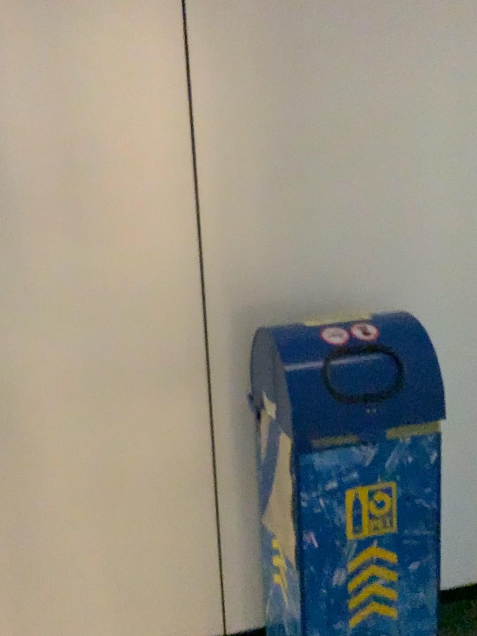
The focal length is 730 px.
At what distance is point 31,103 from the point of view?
5.81ft

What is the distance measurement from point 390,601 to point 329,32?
145 centimetres

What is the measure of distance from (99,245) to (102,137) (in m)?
0.27

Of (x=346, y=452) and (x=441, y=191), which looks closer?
(x=346, y=452)

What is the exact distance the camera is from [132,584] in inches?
84.4

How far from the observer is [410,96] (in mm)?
1957

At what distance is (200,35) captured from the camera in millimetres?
1808

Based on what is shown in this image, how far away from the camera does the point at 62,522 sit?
2.05m

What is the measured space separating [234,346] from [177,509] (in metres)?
0.50

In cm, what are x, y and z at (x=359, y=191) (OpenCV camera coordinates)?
(34, -35, 199)

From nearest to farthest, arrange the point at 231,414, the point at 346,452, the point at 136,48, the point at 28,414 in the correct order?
the point at 346,452, the point at 136,48, the point at 28,414, the point at 231,414

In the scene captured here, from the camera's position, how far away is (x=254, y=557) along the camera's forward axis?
2207 mm

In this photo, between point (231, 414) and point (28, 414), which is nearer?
point (28, 414)

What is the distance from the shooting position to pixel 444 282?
6.95ft

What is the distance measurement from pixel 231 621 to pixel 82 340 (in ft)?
3.31

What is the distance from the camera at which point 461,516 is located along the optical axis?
7.66ft

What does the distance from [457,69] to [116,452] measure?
1.42 metres

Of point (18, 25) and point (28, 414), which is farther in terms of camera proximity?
point (28, 414)

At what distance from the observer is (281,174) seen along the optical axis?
1938 mm

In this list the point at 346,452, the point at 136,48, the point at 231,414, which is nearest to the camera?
the point at 346,452

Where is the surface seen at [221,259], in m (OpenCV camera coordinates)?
(-0.05, -0.16, 1.96)

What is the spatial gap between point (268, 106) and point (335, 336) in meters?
0.65

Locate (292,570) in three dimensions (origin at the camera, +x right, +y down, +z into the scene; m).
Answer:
(0.14, 0.65, 1.87)
